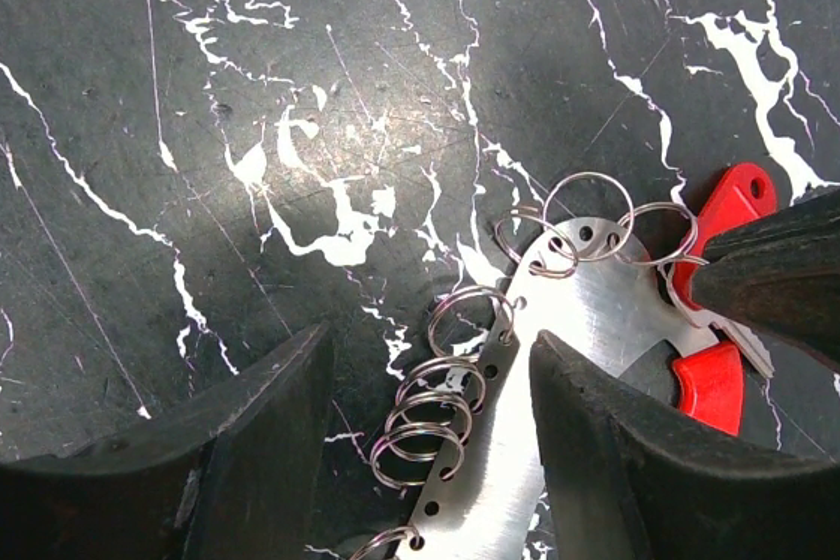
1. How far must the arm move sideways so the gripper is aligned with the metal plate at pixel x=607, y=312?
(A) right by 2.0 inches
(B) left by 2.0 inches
(A)
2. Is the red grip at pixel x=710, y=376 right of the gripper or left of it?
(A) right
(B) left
(A)
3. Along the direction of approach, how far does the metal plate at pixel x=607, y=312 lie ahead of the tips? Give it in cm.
1.5 centimeters
